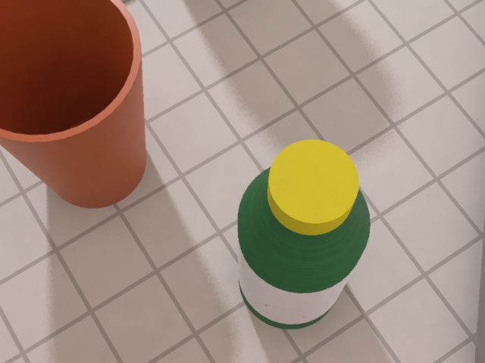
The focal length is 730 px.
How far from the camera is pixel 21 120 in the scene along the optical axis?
0.35 metres

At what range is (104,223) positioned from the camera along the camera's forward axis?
38.0cm

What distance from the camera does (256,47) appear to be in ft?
1.37

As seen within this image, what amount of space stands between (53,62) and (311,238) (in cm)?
16.9

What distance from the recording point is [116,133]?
30.2 centimetres

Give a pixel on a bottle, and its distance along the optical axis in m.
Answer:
(300, 234), 0.252 m

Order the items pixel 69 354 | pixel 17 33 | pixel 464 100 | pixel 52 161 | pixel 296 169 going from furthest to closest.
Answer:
pixel 464 100 → pixel 69 354 → pixel 17 33 → pixel 52 161 → pixel 296 169

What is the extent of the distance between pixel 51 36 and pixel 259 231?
14.4 cm

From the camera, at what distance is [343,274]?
273 millimetres

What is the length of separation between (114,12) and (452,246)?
0.20 meters

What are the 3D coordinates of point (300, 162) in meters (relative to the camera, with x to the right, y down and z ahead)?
(0.019, -0.006, 0.244)

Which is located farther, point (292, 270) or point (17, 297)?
point (17, 297)

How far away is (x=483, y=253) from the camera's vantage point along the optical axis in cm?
36.0

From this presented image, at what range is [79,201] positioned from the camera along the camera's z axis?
0.37 metres

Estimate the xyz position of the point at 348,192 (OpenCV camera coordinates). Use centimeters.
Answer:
(3.5, 0.4, 24.0)

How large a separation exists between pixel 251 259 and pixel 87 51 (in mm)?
139

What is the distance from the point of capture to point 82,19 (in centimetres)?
32.3

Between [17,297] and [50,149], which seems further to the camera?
[17,297]
